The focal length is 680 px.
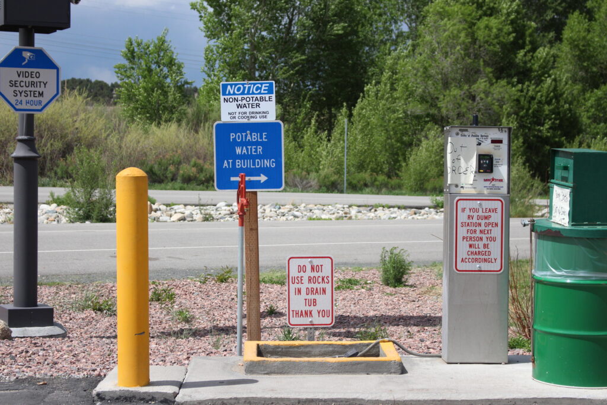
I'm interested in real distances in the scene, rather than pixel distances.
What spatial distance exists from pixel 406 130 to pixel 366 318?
1278 inches

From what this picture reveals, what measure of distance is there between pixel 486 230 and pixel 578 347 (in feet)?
3.31

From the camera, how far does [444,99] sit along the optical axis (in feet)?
119

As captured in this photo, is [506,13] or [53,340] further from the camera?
[506,13]

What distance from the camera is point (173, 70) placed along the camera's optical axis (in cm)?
4759

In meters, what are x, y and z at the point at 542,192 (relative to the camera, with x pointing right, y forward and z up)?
(8.45, 23.94, 0.36)

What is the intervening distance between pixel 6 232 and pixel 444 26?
28189mm

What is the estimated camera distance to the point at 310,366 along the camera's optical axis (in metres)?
4.74

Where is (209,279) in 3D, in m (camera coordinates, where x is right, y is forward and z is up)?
(-1.21, 8.70, -0.99)

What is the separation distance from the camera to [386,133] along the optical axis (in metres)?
35.9

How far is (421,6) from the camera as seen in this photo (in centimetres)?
5144

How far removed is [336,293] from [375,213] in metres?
12.3

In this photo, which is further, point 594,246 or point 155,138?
point 155,138

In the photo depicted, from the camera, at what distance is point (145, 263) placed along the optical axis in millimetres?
4312

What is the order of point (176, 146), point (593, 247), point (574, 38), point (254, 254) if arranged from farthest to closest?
point (574, 38)
point (176, 146)
point (254, 254)
point (593, 247)

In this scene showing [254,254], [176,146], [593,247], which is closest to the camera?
[593,247]

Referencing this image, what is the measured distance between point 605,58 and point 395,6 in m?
17.2

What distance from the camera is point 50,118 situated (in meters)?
30.7

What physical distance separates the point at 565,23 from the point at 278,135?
47390mm

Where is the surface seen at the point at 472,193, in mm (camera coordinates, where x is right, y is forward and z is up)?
(1227, 4902, 69)

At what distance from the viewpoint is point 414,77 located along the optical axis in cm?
3809

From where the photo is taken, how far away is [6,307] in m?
5.95

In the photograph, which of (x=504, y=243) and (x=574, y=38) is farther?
(x=574, y=38)
